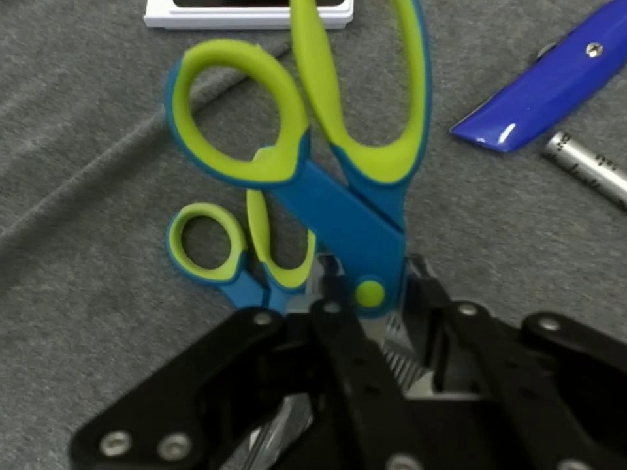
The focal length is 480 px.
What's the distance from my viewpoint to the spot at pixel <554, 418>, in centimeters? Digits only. 8
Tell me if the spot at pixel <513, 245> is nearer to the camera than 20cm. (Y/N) N
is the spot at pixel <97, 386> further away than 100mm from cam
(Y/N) Y
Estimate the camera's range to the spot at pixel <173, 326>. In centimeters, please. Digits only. 25
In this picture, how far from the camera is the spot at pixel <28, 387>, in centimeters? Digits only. 25
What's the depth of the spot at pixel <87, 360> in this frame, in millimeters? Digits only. 252
